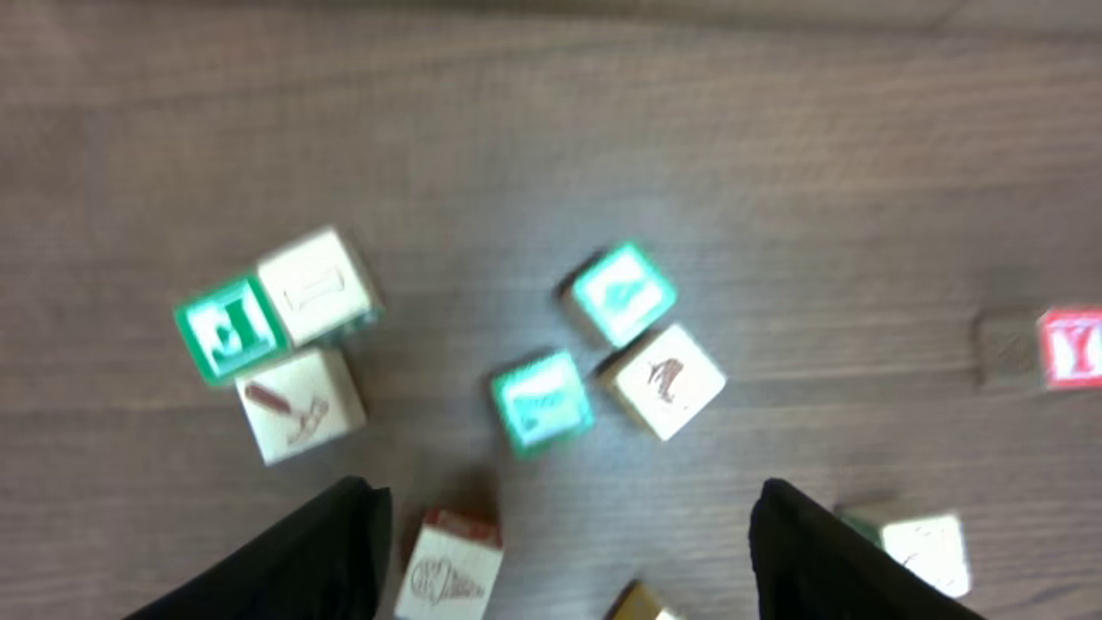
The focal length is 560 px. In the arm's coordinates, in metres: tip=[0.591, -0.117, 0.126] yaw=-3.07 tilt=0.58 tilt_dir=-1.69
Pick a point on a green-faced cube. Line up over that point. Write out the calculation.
Green-faced cube: pixel (541, 402)
Going straight down, the gripper lands at: (514, 439)
Offset right in the image ≈ 0.009 m
Offset up in the image ≈ 0.012 m
Image right, in the arm's axes = (cos(yaw), sin(yaw)) = (cos(-3.07), sin(-3.07)) = (-0.997, -0.072)
Image up, in the arm's axes = (-sin(yaw), cos(yaw)) = (0.072, -0.997)
Move = offset right × image right + offset up × image up = 0.009 × (-0.997, -0.072) + 0.012 × (0.072, -0.997) = (-0.008, -0.013) m
Goal = tip + move = (0.591, -0.117) + (-0.008, -0.013) = (0.583, -0.130) m
Distance to move = √((-0.008)² + (-0.013)²) = 0.015 m
Lined up before the move (within 0.02 m)? 0.015 < 0.02, so yes
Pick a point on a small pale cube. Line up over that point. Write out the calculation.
Small pale cube: pixel (300, 398)
Going straight down, the gripper lands at: (514, 439)
Offset right in the image ≈ -0.073 m
Offset up in the image ≈ 0.013 m
Image right, in the arm's axes = (cos(yaw), sin(yaw)) = (cos(-3.07), sin(-3.07)) = (-0.997, -0.072)
Image up, in the arm's axes = (-sin(yaw), cos(yaw)) = (0.072, -0.997)
Move = offset right × image right + offset up × image up = -0.073 × (-0.997, -0.072) + 0.013 × (0.072, -0.997) = (0.074, -0.008) m
Goal = tip + move = (0.591, -0.117) + (0.074, -0.008) = (0.665, -0.125) m
Distance to move = √(0.074² + (-0.008)²) = 0.074 m
Lined up before the move (within 0.02 m)? 0.074 ≥ 0.02, so no
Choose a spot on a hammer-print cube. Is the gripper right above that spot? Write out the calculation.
Hammer-print cube: pixel (315, 281)
Going straight down, the gripper lands at: (514, 439)
Offset right in the image ≈ -0.069 m
Offset up in the image ≈ 0.053 m
Image right, in the arm's axes = (cos(yaw), sin(yaw)) = (cos(-3.07), sin(-3.07)) = (-0.997, -0.072)
Image up, in the arm's axes = (-sin(yaw), cos(yaw)) = (0.072, -0.997)
Move = offset right × image right + offset up × image up = -0.069 × (-0.997, -0.072) + 0.053 × (0.072, -0.997) = (0.073, -0.048) m
Goal = tip + move = (0.591, -0.117) + (0.073, -0.048) = (0.664, -0.165) m
Distance to move = √(0.073² + (-0.048)²) = 0.087 m
Lined up (within 0.02 m)? 0.087 ≥ 0.02, so no
